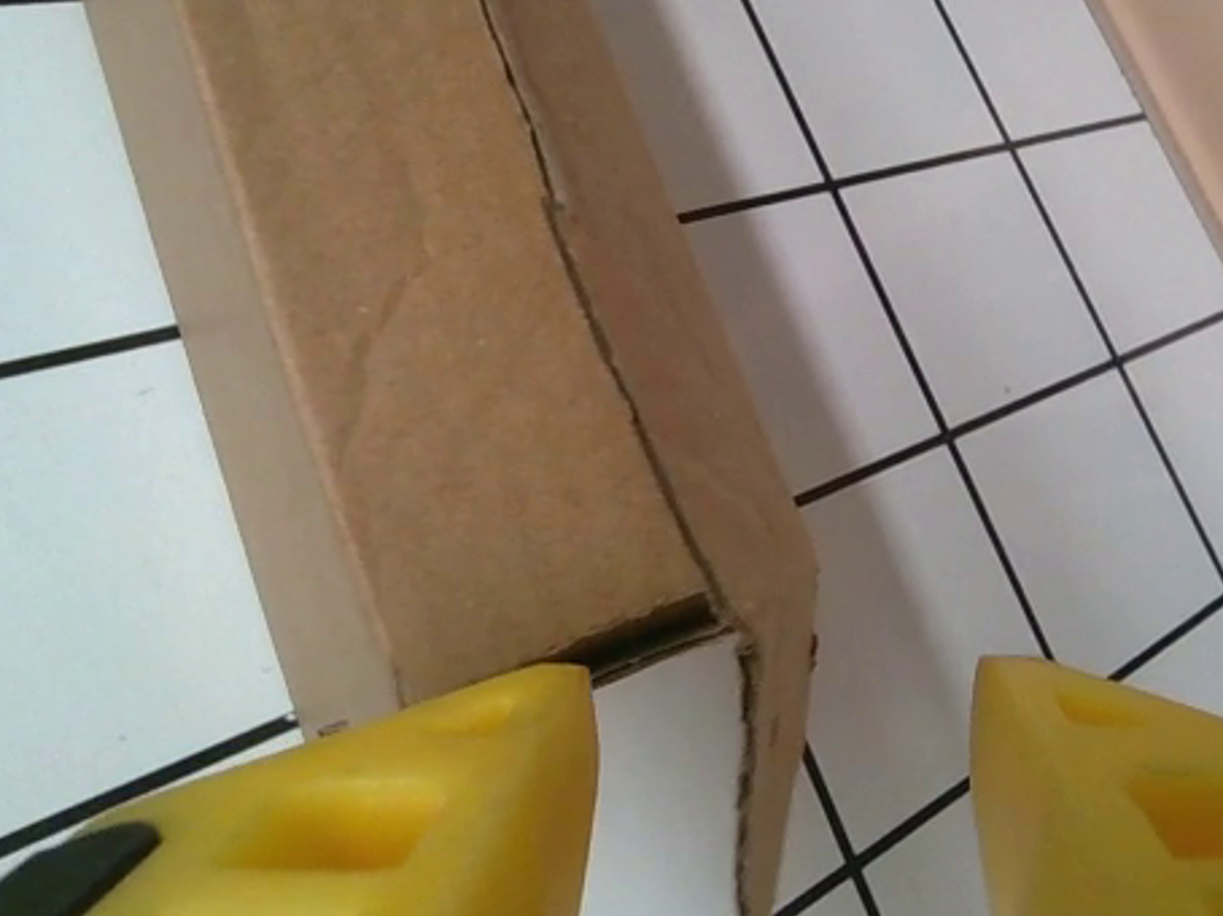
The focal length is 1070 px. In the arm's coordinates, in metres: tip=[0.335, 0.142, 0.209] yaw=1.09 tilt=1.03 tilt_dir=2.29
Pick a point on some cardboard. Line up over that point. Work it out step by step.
Cardboard: at (591, 534)
Spot straight below the gripper: (349, 803)
Offset right in the picture ≈ -0.001 m
Offset up in the picture ≈ 0.028 m
Picture right, in the arm's axes = (cos(yaw), sin(yaw)) = (cos(1.09), sin(1.09)) = (0.462, 0.887)
Picture up, in the arm's axes = (-sin(yaw), cos(yaw)) = (-0.887, 0.462)
Move = offset right · picture right + offset up · picture up = -0.001 · (0.462, 0.887) + 0.028 · (-0.887, 0.462) = (-0.025, 0.012) m
Target = tip + move = (0.335, 0.142) + (-0.025, 0.012) = (0.310, 0.154) m
Length of the move = √((-0.025)² + 0.012²) = 0.028 m
Already lined up (within 0.02 m)? 0.028 ≥ 0.02, so no
